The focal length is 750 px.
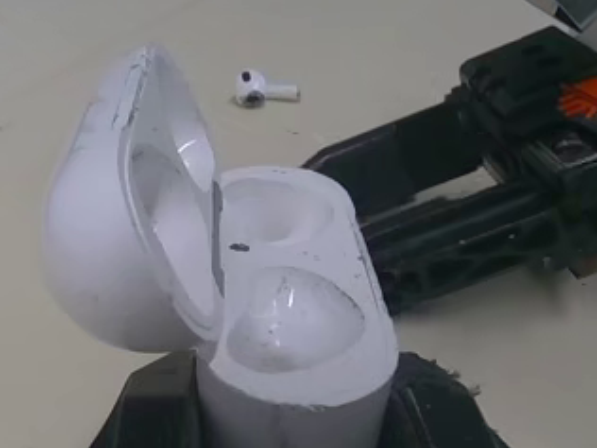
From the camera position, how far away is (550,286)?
20.7cm

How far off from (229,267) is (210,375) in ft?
0.055

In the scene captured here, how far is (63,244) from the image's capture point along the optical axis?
0.235ft

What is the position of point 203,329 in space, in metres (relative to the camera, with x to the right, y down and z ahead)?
(-0.010, 0.011, 0.076)

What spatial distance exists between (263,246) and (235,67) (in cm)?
28.5

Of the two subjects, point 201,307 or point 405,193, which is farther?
point 405,193

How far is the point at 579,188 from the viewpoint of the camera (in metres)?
0.179

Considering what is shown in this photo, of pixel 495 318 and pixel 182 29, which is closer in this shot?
pixel 495 318

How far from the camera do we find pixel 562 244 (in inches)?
7.40

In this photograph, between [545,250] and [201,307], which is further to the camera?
[545,250]

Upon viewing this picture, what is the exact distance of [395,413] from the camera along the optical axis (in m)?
0.076

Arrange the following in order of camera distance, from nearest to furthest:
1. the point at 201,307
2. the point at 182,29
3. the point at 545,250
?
the point at 201,307, the point at 545,250, the point at 182,29

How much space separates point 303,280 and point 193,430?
0.074 ft

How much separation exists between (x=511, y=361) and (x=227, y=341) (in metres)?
0.120

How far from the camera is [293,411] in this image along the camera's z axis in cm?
7.0

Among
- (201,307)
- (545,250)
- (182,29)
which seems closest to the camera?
(201,307)

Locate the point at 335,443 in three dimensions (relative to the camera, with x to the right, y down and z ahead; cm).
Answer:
(0.4, 2.2, 7.4)

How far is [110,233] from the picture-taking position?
0.234 feet

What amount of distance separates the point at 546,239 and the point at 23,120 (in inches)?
8.81

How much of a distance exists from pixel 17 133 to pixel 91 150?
0.245 m

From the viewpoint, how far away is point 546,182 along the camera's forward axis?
7.20 inches

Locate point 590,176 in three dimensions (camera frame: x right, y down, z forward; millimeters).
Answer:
(66, -10, 179)

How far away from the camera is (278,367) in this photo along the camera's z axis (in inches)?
2.89
